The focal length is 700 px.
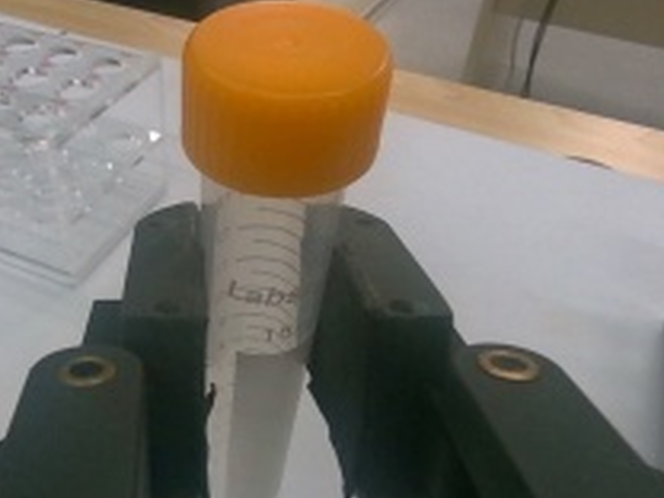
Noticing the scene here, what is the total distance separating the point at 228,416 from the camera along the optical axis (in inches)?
3.87

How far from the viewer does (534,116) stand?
19.09 inches

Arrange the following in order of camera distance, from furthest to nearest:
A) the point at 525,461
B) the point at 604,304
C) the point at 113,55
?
the point at 604,304 → the point at 113,55 → the point at 525,461

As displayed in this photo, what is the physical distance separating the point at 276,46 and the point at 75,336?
22.3 centimetres

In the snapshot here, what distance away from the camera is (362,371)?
81mm

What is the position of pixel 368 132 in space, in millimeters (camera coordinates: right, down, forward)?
(3, -11, 69)

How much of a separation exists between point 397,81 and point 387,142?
0.401ft

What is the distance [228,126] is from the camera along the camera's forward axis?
65mm

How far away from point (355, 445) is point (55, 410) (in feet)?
0.120

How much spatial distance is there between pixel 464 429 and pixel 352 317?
0.061ft

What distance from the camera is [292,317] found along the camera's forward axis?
0.288ft

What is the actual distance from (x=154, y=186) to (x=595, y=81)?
2.039 metres

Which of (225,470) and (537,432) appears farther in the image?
(225,470)

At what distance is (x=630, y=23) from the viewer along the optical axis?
4.769 feet

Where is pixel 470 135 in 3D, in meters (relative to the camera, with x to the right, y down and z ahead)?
(0.076, -0.064, 0.415)

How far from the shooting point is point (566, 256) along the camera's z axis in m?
0.340

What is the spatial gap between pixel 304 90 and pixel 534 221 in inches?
12.29

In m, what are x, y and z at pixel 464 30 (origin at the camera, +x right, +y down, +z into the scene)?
(0.411, -0.701, 2.358)

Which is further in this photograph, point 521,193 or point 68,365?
point 521,193

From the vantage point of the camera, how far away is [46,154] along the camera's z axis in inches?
9.57

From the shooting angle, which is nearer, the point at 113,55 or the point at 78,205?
the point at 78,205

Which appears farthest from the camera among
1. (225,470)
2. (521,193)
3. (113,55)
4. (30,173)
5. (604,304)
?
(521,193)

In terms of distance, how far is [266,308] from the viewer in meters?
0.085
